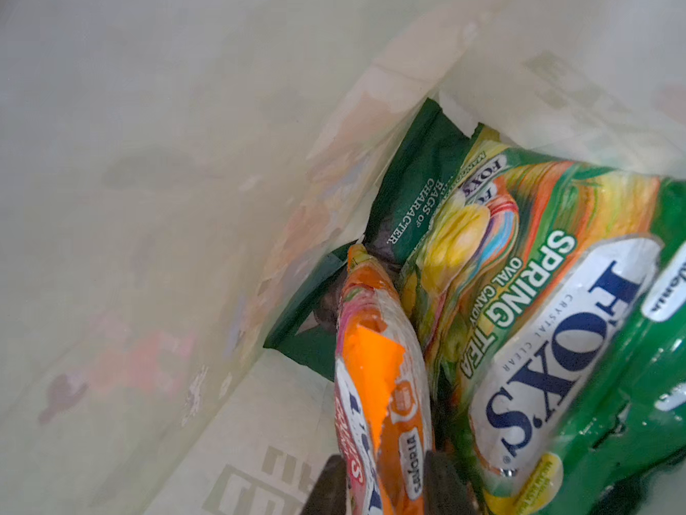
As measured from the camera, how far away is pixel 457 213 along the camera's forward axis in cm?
17.0

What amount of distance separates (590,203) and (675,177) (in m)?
0.027

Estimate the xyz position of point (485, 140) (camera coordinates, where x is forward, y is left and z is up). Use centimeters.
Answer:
(17.6, -7.6, 5.7)

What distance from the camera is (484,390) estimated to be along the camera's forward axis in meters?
0.128

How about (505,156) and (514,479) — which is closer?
(514,479)

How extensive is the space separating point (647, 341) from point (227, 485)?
185 millimetres

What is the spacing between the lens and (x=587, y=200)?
0.385 ft

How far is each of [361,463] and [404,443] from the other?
15 mm

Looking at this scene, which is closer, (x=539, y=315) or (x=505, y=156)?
(x=539, y=315)

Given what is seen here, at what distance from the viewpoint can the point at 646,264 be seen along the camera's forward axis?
97 millimetres

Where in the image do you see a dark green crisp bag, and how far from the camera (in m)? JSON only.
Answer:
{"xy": [411, 198], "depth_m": 0.198}

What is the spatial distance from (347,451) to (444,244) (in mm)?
101

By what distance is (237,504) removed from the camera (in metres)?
0.167

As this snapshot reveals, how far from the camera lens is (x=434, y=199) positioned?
0.636 feet

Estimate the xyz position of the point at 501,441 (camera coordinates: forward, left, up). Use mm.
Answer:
(117, -58, -62)

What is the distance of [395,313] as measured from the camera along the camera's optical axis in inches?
5.19

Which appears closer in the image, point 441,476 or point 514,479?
point 441,476

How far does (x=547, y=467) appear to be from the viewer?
0.107 m
